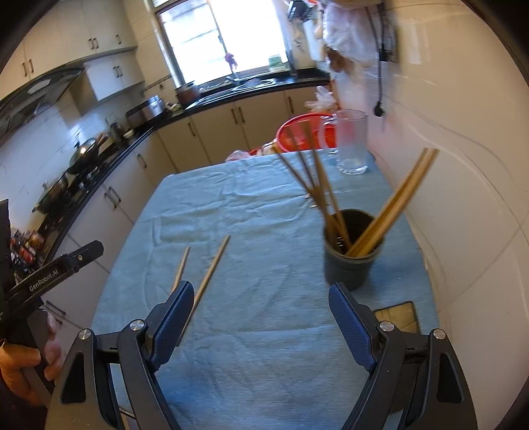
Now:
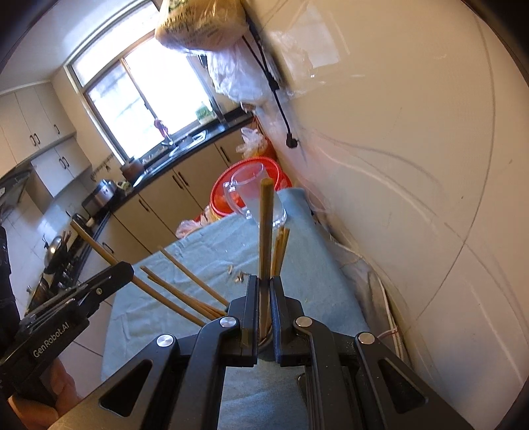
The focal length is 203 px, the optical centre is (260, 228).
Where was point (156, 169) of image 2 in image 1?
[213, 99]
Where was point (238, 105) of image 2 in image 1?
[315, 66]
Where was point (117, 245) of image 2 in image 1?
[151, 161]
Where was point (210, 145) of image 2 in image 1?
[278, 91]
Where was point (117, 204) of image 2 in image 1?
[163, 122]
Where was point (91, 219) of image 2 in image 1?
[131, 131]
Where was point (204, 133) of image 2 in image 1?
[274, 80]
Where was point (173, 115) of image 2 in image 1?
[244, 55]
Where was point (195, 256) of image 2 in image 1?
[262, 176]
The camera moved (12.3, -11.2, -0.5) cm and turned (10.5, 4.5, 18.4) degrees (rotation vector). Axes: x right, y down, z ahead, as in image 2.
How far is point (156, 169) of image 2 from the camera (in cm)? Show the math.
Match in image 1: (213, 99)
Lens distortion: too large to triangulate
Depth by eye ≈ 146.5 cm
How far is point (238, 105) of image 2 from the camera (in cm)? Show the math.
Match in image 1: (315, 66)
Lens distortion: too large to triangulate
Depth by eye ≈ 163.4 cm
